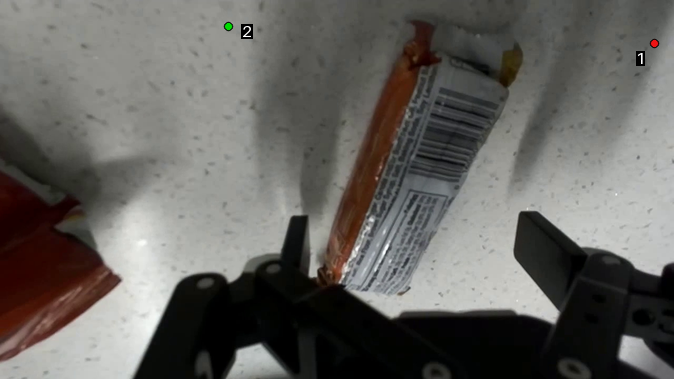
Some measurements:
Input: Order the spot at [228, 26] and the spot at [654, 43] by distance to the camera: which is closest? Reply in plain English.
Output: The spot at [228, 26] is nearer the lens.
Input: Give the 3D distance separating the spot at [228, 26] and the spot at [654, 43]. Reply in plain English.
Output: 6.9 inches
